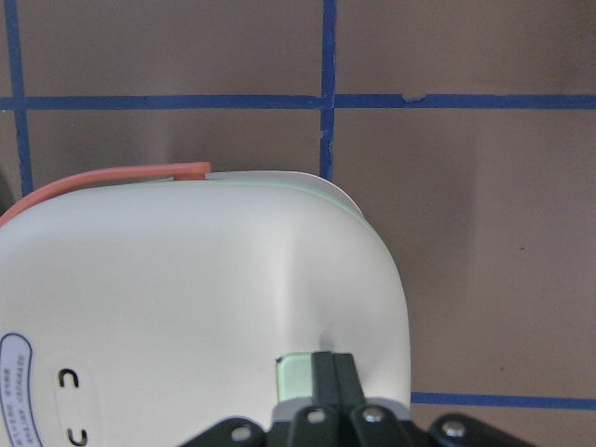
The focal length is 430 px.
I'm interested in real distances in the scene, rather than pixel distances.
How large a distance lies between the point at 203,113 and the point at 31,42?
14.2cm

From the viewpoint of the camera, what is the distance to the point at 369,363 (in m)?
0.172

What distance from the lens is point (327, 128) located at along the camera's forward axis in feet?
1.052

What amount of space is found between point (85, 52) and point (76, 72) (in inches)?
0.63

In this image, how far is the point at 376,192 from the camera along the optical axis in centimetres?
32.7

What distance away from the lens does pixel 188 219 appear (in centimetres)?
16.5

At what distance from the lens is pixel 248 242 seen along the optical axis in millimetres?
160

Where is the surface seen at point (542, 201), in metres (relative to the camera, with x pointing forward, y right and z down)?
(0.321, 0.178, -0.014)

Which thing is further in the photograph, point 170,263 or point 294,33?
point 294,33

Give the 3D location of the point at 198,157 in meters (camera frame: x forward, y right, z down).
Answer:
(0.331, -0.081, -0.048)

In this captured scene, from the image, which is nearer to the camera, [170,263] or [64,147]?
[170,263]

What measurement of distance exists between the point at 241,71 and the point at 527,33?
0.671 feet

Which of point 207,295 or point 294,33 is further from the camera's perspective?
point 294,33

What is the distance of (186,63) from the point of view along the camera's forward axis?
31.9 cm

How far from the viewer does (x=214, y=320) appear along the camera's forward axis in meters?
0.160

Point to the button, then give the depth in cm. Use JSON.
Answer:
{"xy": [295, 374], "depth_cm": 15.8}

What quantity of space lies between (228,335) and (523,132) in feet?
0.868

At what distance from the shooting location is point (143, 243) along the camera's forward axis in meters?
0.163
